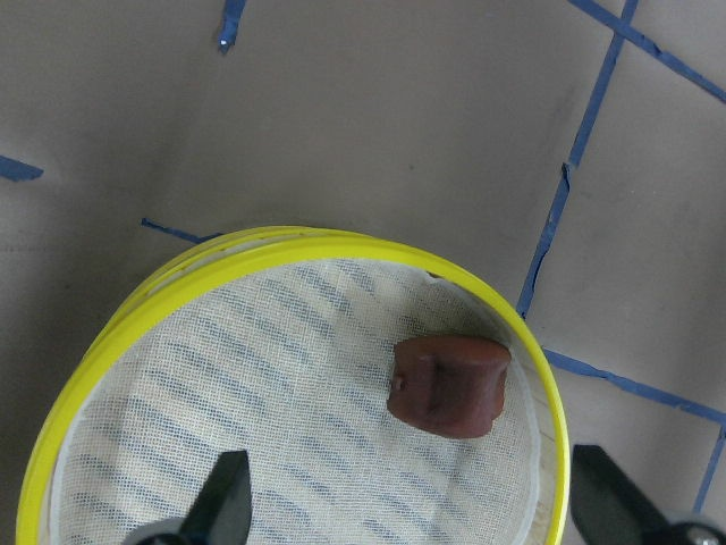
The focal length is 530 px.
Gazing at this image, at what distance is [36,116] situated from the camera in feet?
0.857

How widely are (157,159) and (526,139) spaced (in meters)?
0.233

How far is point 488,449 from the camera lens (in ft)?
0.853

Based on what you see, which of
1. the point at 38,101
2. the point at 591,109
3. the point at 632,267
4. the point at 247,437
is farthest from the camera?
the point at 632,267

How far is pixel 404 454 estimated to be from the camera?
0.827ft

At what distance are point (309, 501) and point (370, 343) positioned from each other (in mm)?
77

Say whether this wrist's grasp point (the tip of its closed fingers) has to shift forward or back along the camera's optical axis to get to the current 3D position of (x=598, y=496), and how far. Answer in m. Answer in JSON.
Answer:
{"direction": "back", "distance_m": 0.031}

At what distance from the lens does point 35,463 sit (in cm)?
17.8

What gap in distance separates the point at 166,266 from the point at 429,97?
187 millimetres

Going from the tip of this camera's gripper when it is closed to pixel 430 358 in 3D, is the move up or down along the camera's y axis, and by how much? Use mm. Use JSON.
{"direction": "up", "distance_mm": 21}

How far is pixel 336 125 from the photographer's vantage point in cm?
31.1

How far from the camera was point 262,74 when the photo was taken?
294 mm

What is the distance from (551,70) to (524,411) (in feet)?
0.768

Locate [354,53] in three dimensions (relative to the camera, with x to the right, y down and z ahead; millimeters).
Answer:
(-7, -130, 310)

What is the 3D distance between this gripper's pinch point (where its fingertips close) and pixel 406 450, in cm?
9.6

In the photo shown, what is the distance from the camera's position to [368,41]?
312 mm

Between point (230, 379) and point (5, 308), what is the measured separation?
0.445ft

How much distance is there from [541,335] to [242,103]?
0.823 feet

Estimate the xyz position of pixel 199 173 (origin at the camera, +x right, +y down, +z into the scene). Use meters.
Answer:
(-0.092, -0.056, 0.289)

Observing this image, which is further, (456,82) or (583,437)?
(583,437)

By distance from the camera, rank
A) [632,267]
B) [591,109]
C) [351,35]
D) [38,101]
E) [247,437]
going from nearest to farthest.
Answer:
[247,437] < [38,101] < [351,35] < [591,109] < [632,267]

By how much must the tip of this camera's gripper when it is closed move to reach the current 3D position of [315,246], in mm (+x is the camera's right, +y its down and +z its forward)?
(-32, -68, 41)

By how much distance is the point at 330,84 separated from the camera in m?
0.307

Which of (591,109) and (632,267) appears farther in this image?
(632,267)

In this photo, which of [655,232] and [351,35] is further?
[655,232]

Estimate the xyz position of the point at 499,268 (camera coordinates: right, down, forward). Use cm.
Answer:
(9.0, -0.4, 35.6)

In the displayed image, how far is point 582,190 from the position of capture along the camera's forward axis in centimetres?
37.3
